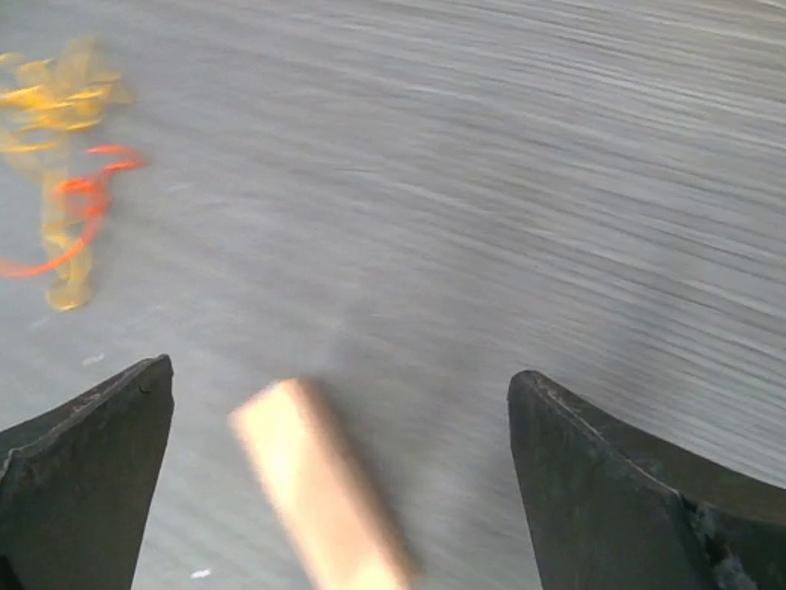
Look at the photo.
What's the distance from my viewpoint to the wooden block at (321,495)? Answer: 203 millimetres
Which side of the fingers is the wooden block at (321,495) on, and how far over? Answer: left by 6 millimetres
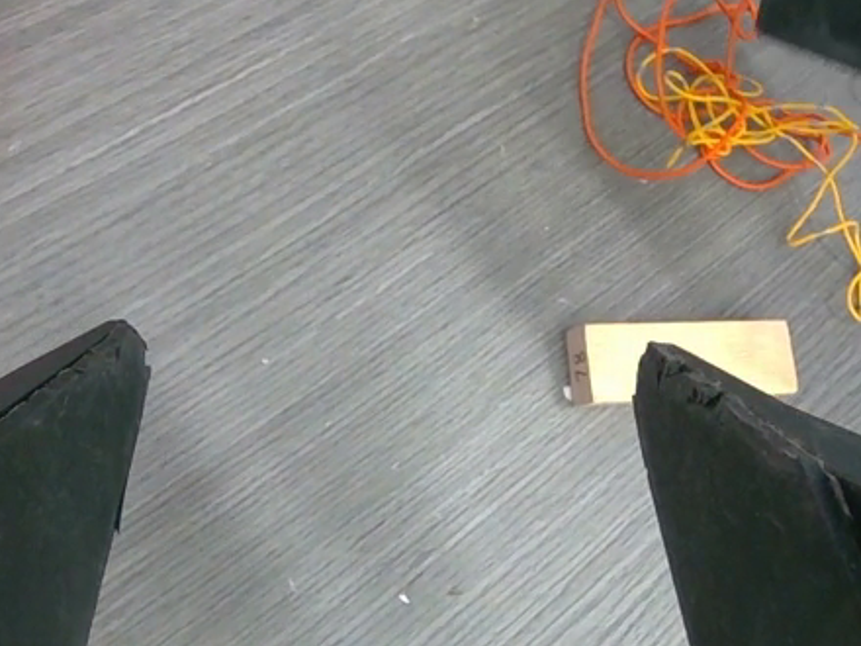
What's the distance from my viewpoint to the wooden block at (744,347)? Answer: 274 millimetres
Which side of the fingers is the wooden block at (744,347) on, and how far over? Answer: right by 113 millimetres
